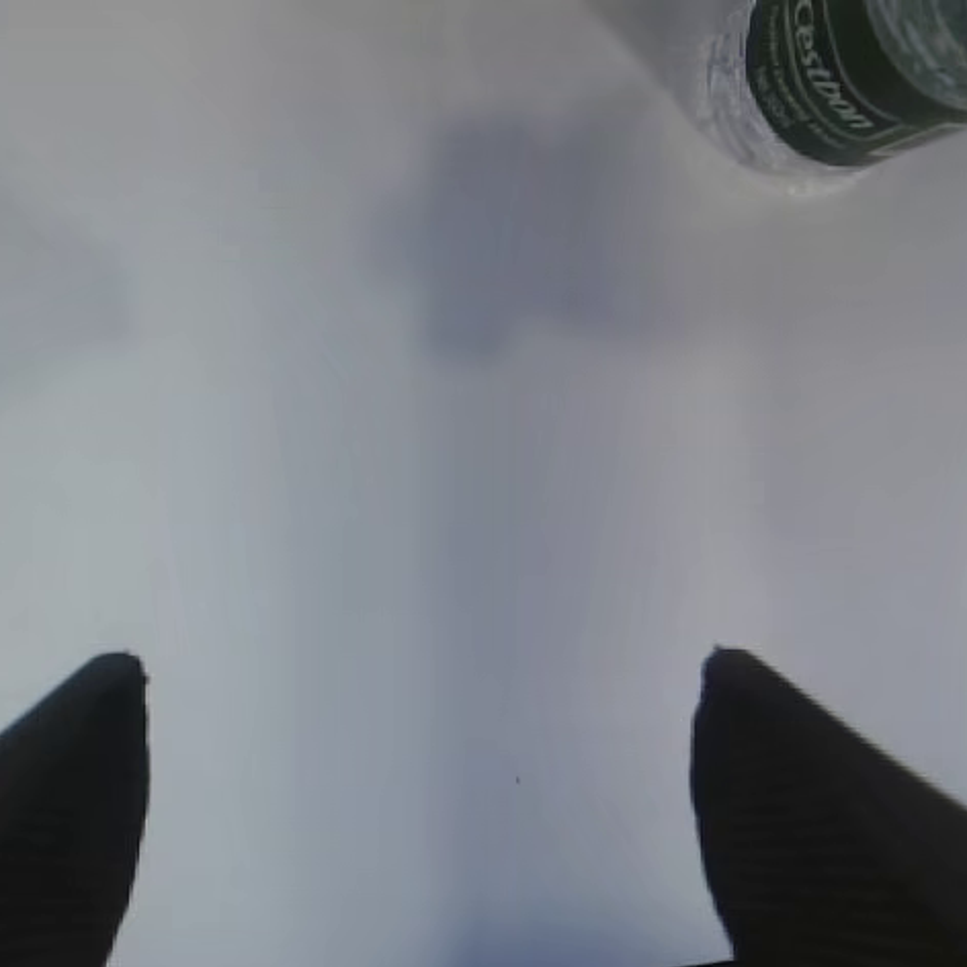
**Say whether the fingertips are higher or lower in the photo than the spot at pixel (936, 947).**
higher

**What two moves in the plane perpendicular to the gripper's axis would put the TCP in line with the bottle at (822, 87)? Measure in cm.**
right by 9.7, up by 6.9

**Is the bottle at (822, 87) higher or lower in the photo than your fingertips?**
higher

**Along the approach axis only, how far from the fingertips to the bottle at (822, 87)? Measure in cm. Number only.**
15.7

